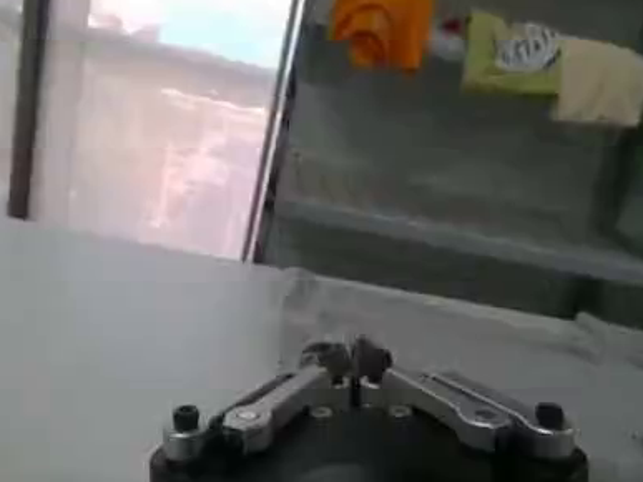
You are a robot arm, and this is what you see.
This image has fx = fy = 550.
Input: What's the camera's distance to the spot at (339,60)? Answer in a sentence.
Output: The camera is 1.33 m from the spot at (339,60).
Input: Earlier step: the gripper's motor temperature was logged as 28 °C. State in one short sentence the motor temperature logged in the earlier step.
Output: The logged motor temperature was 28 °C.
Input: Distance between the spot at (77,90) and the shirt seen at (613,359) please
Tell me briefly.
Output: ~1.50 m
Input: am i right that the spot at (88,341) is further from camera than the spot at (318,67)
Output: No
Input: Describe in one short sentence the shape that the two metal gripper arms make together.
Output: The two arms slope inward to meet at a point, like an upside-down V.
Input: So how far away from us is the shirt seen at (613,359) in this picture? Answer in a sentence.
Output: It's roughly 0.53 m from the lens.
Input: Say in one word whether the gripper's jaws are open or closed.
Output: Closed
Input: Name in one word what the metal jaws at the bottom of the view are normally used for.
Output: Gripping
